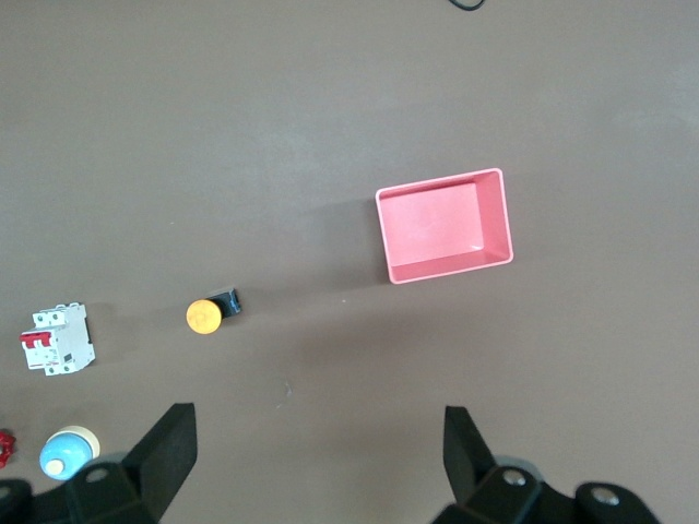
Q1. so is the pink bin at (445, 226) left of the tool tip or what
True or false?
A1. False.

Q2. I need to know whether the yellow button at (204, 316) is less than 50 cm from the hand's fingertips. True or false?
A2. True.

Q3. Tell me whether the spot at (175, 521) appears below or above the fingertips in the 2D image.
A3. Below.

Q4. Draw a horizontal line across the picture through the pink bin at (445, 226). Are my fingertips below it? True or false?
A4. True.

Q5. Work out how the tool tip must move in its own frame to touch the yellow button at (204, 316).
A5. Left: 14.5 cm, down: 3.0 cm, forward: 29.0 cm.

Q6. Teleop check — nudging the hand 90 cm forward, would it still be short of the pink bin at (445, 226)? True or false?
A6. False.

